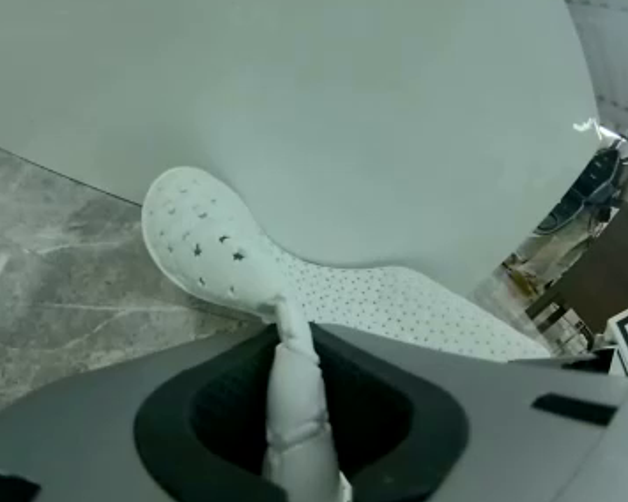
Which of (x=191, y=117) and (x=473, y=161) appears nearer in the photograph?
(x=191, y=117)

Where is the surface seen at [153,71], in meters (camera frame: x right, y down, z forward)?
(-0.142, -0.154, 0.177)

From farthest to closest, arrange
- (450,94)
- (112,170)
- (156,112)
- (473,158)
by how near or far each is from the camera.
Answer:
(473,158), (450,94), (112,170), (156,112)

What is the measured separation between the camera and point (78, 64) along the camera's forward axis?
0.148 metres

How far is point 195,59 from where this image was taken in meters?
0.180

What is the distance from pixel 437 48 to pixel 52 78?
39.2 cm

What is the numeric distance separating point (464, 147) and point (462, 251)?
25.5 cm

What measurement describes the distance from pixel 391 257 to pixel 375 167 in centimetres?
19.1

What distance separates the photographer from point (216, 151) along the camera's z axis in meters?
0.249

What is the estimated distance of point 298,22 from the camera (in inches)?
7.03

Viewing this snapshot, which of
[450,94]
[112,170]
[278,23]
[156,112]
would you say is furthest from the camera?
[450,94]

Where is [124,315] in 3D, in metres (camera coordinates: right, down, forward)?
(-0.153, 0.059, 0.193)

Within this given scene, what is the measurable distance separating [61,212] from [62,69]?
140mm

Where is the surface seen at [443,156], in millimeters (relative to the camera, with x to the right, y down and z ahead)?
(176, -121, 327)

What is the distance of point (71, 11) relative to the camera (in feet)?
0.372

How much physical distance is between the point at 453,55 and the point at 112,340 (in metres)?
0.424

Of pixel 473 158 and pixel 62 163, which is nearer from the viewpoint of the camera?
pixel 62 163

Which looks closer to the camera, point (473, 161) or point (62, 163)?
point (62, 163)

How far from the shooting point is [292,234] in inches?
14.19

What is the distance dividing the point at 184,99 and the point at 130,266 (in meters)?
0.166

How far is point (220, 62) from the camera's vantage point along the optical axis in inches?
7.41

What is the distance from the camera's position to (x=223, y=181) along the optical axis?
10.94 inches

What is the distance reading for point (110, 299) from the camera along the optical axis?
0.191 metres
